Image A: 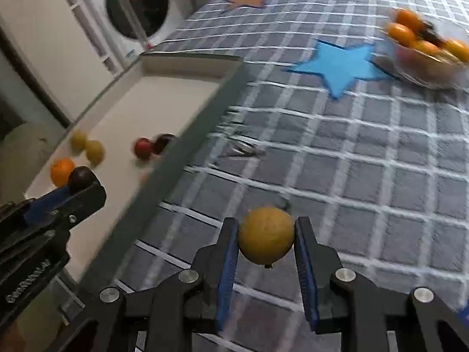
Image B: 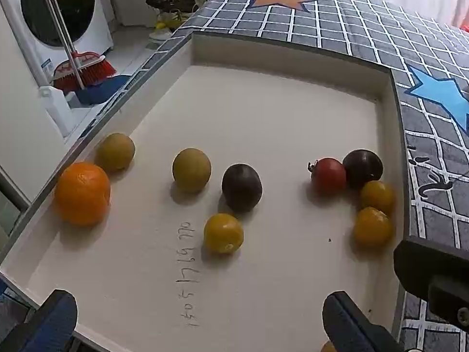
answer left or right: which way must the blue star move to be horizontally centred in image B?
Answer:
left
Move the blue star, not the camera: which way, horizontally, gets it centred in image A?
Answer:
left
